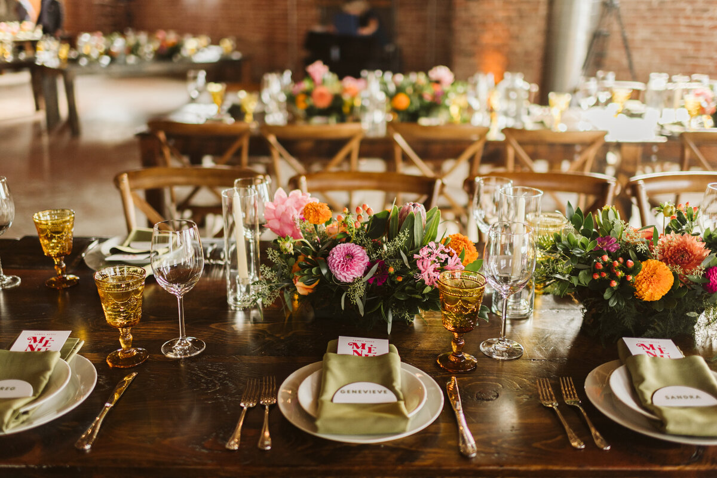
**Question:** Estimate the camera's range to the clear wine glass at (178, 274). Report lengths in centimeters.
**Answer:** Approximately 166.8 centimeters

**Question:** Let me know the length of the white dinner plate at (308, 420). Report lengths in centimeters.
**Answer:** Approximately 25.2 centimeters

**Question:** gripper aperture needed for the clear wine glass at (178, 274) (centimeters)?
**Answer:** Approximately 8.0 centimeters

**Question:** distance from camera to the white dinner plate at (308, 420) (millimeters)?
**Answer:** Approximately 1444 millimeters

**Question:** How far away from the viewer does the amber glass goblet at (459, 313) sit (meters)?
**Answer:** Approximately 1.588 meters

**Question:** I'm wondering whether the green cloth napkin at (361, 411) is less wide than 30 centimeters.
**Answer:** Yes

